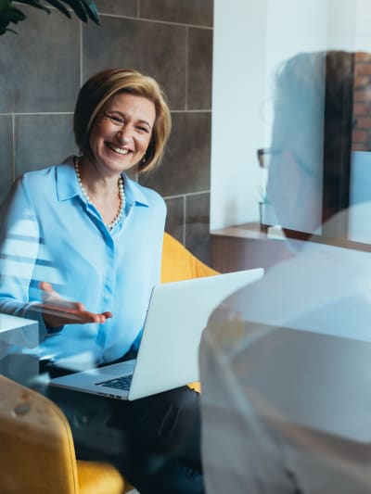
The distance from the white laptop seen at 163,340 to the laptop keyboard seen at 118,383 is 20 cm.
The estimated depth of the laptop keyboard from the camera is 247 cm.
